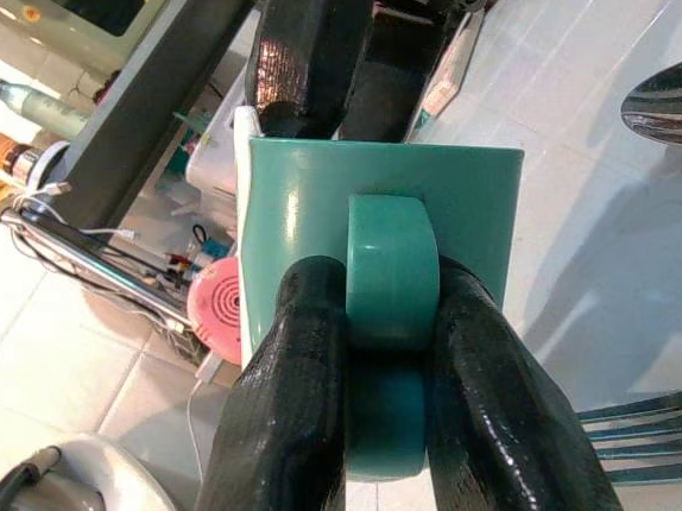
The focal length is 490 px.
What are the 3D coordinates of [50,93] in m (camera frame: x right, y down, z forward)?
(-0.537, -0.300, 0.878)

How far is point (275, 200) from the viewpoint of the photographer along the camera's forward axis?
4.03 inches

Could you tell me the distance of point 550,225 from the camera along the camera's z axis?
22.3 cm

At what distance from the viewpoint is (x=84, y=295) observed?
0.934 metres

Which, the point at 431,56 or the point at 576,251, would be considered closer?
the point at 431,56

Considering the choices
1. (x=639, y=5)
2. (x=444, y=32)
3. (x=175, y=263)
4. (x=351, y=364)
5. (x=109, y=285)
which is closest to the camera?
(x=351, y=364)

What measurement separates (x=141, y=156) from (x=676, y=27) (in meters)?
0.836

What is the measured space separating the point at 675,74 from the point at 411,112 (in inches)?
3.35

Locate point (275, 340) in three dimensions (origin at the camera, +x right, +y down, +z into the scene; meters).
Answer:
(-0.009, 0.012, 0.066)

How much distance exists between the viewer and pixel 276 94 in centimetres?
10.9

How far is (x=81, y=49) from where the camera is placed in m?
0.731

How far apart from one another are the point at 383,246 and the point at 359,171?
0.024 meters

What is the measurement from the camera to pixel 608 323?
0.159 meters

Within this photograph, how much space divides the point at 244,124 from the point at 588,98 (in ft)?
0.704

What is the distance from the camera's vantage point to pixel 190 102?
0.958 meters

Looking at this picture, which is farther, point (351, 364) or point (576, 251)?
point (576, 251)

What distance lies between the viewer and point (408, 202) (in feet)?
0.290

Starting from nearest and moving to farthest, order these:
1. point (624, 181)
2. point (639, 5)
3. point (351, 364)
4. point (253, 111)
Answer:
point (351, 364) → point (253, 111) → point (624, 181) → point (639, 5)

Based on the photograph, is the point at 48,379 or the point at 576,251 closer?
the point at 576,251

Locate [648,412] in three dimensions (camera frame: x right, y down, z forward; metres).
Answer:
(0.082, 0.042, 0.125)

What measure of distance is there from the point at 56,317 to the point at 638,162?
1.004 meters

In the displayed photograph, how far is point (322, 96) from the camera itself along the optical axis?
110 mm

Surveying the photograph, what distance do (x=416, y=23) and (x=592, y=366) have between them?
0.125 metres
